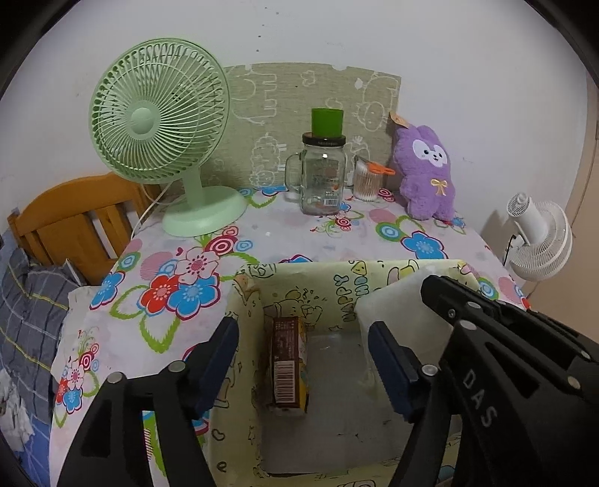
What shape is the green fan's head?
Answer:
Round
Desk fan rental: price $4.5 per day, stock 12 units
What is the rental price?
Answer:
$4.5 per day
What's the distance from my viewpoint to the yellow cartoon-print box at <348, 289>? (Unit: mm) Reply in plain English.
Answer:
In this image, the depth of the yellow cartoon-print box at <348, 289> is roughly 174mm.
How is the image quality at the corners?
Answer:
The corners are darkened by a black, curved lens edge.
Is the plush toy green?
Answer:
No, the plush toy is purple.
